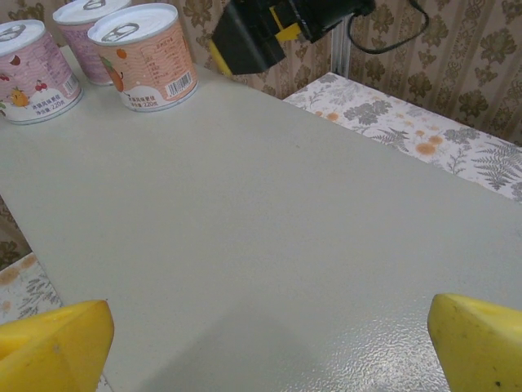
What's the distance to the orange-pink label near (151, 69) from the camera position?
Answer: 25.7 cm
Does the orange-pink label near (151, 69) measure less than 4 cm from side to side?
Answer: no
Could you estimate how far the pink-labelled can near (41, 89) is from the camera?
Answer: 27.7 cm
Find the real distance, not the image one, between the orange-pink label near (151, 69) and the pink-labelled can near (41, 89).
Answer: 10.7 cm
